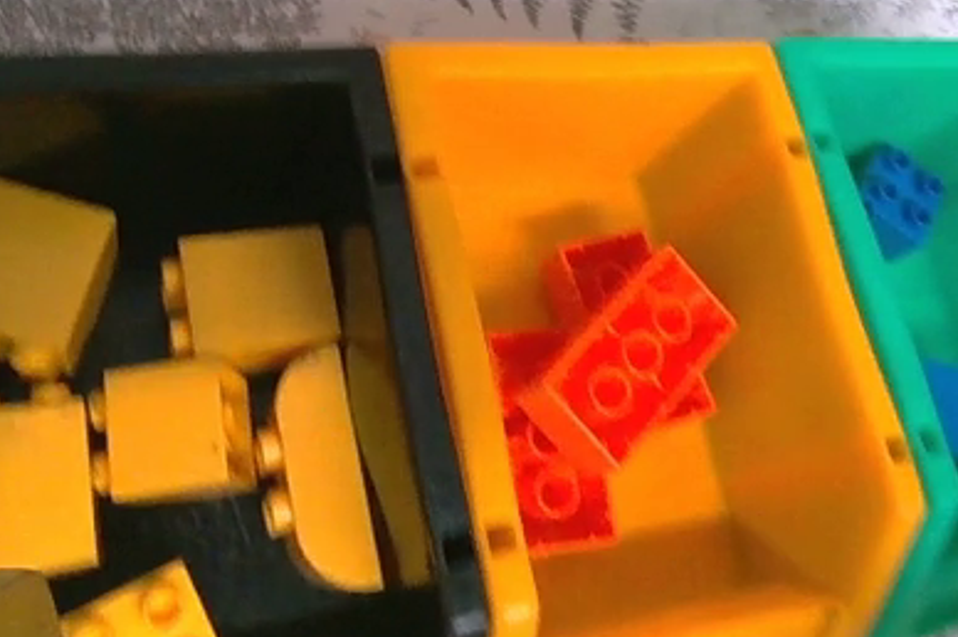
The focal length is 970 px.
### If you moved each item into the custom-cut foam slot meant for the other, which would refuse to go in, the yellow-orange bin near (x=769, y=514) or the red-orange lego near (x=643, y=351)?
the yellow-orange bin

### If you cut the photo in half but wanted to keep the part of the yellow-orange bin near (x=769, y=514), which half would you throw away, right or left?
left

